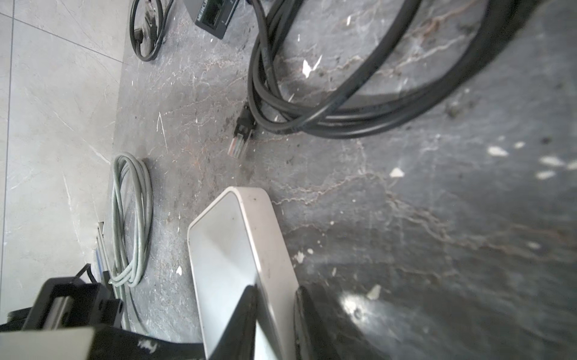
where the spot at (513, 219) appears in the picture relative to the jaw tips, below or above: above
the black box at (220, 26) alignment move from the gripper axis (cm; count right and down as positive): [-4, -12]
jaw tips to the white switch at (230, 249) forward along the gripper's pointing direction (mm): 18
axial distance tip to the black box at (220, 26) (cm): 14
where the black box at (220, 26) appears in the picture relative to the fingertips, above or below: above
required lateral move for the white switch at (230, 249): left
